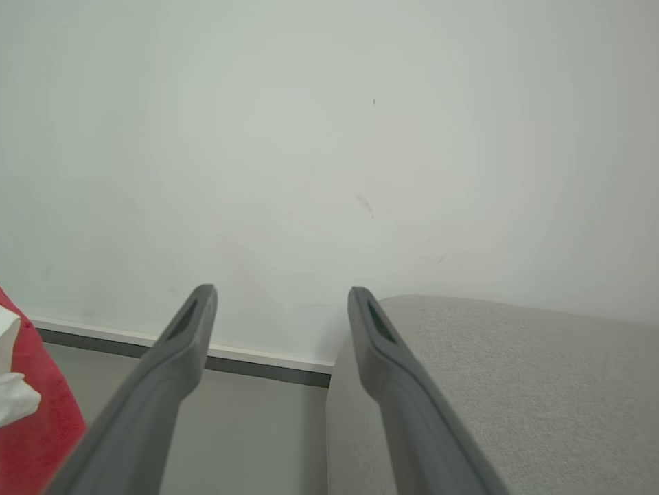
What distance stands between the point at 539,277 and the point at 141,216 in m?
0.765

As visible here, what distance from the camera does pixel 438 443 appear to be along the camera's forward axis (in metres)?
0.060

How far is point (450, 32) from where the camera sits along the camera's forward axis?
1.740 ft

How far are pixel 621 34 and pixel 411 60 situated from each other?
307 mm

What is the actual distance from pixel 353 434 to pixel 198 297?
344mm

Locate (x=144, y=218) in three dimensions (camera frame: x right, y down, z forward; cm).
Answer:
(-35.5, -5.8, 60.9)

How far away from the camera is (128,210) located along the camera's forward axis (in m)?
0.603

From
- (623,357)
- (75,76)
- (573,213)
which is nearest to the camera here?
(623,357)

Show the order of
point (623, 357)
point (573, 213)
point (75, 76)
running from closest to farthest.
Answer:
1. point (623, 357)
2. point (75, 76)
3. point (573, 213)

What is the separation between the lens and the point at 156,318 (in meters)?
0.692

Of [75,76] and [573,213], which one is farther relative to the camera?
[573,213]

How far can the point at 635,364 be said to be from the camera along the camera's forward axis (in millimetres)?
378

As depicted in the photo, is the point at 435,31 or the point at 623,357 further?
the point at 435,31

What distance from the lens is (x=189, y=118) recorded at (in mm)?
554

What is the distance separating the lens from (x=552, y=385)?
33.6 centimetres

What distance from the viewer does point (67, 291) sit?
0.661 meters

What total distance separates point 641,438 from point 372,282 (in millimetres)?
435

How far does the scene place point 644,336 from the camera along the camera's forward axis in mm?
445

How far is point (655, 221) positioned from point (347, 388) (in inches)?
24.67

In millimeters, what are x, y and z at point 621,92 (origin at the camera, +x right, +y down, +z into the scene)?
(447, -237, 563)

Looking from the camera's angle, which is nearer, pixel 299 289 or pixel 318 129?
pixel 318 129

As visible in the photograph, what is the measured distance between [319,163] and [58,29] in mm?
474

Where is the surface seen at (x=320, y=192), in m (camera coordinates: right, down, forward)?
(-0.019, -0.096, 0.604)
